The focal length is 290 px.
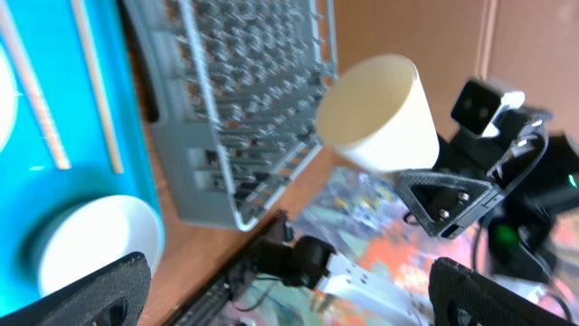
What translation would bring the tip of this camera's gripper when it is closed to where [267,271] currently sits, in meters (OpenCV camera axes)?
(-0.042, 0.162, 0.443)

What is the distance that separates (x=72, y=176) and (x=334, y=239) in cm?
96.2

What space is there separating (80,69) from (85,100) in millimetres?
32

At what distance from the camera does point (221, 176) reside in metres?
0.373

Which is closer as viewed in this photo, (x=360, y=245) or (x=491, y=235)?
(x=491, y=235)

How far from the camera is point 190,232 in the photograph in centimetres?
45.0

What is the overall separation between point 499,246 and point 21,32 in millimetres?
516

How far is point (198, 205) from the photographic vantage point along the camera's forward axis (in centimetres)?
40.6

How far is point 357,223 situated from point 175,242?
0.778m

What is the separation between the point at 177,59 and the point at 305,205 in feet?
1.947

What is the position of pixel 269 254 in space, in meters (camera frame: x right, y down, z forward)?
(-0.040, 0.166, 0.545)

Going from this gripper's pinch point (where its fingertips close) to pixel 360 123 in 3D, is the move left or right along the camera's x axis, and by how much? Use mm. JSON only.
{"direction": "right", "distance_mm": 46}

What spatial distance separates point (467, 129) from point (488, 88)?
0.126ft

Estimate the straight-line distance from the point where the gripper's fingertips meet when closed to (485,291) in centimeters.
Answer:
5.4

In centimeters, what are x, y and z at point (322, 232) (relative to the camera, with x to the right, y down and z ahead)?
(12.3, 26.3, 114.1)

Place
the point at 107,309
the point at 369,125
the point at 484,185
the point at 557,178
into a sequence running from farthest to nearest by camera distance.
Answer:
the point at 557,178 > the point at 484,185 > the point at 369,125 > the point at 107,309

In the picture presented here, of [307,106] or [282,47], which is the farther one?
[307,106]

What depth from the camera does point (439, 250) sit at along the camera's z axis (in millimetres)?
993

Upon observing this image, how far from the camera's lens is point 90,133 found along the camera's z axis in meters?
0.307

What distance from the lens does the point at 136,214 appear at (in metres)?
0.329

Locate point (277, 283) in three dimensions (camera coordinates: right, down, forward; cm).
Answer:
(-2.5, 22.1, 54.4)

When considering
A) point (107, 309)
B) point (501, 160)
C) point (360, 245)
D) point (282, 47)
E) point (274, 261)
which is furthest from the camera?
point (360, 245)

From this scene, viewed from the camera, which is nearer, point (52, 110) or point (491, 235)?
point (52, 110)

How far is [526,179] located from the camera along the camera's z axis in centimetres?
29.0

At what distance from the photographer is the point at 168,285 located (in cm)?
41.6

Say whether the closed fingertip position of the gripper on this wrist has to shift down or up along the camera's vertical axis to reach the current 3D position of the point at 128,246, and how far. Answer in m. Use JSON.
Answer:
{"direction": "down", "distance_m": 0.064}

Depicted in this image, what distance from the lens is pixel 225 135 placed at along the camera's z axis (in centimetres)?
49.1
